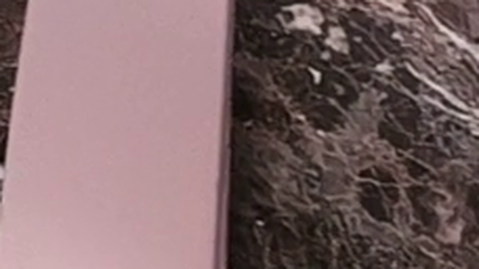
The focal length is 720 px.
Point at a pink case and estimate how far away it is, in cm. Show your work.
Location: (112, 236)
Edges: (17, 89), (227, 96)
Size in pixels = sqrt((227 - 17)**2 + (96 - 89)**2) = 210 px
True size ~ 6.8 cm
Distance from the camera = focal length * true size / size in pixels = 720 * 6.8 / 210 = 23.3 cm
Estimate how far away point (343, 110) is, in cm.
25.4
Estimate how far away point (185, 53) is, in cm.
22.9
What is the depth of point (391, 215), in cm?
24.2
